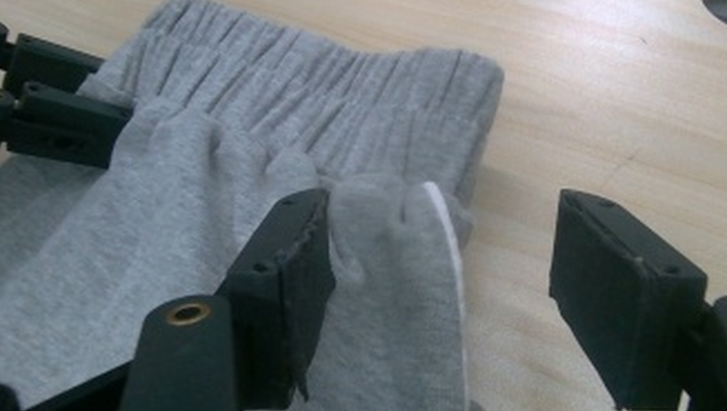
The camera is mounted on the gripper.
> Give me the depth of point [394, 98]. [meters] Round it.
0.15 m
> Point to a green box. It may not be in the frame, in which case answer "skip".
skip
> Tell me the distance from the viewpoint to the sweatpants @ [203, 167]. [meters] Round it. It may not be in the frame, in which case answer "skip".
0.16 m
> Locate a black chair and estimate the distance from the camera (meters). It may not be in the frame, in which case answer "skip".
skip
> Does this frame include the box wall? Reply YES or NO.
NO
